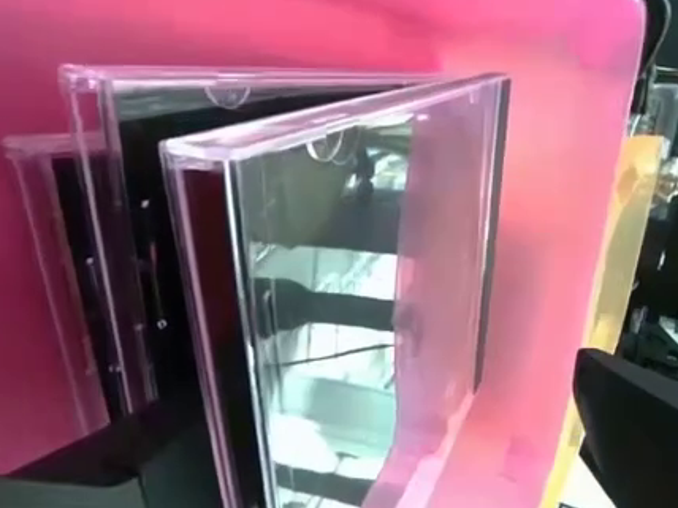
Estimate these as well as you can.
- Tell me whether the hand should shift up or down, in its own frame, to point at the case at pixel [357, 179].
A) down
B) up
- B) up
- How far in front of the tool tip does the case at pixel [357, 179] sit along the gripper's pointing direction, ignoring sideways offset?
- 0.9 cm
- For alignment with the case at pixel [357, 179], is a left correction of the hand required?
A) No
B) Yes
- B) Yes
